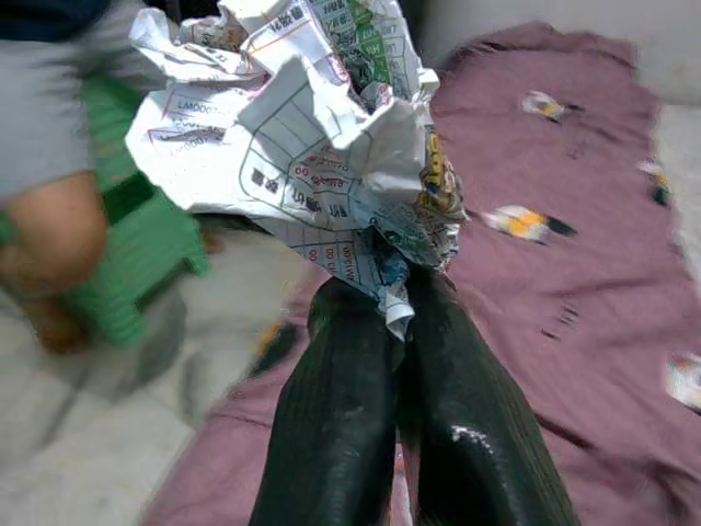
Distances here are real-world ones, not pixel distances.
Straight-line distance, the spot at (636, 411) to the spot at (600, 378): 3.9 cm.
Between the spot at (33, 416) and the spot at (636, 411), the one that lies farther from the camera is the spot at (33, 416).
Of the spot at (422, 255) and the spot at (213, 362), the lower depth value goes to the spot at (422, 255).
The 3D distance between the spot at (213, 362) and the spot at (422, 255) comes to 99.7 cm.
